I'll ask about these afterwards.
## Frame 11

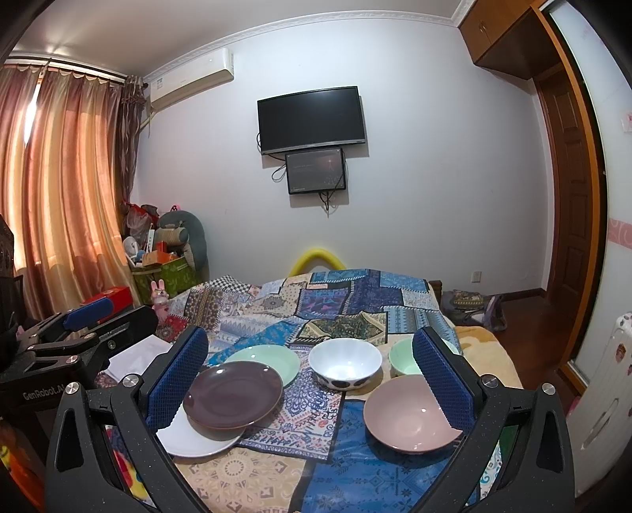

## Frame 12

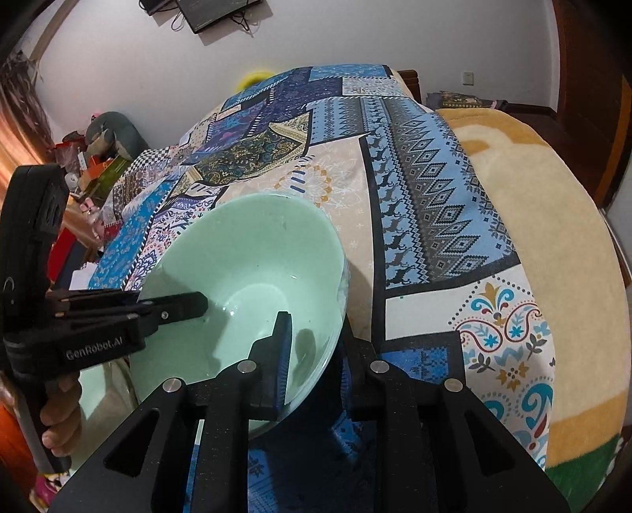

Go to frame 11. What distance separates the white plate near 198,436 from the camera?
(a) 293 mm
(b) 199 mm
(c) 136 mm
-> (a) 293 mm
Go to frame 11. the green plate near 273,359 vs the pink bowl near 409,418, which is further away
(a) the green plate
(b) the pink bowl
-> (a) the green plate
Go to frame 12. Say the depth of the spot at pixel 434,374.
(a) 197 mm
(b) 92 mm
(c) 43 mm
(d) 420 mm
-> (b) 92 mm
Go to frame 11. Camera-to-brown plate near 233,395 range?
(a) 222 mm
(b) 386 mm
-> (b) 386 mm
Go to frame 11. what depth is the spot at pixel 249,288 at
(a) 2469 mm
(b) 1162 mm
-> (b) 1162 mm
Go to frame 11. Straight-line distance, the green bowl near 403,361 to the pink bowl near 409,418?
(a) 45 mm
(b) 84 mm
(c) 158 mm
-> (c) 158 mm
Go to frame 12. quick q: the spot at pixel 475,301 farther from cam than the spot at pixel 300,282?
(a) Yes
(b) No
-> (b) No
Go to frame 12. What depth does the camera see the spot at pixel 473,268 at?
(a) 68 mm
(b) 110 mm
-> (b) 110 mm
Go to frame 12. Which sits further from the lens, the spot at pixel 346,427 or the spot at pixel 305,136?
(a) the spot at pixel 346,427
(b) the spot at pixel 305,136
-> (b) the spot at pixel 305,136
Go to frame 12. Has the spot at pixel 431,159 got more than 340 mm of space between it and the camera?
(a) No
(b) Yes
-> (a) No
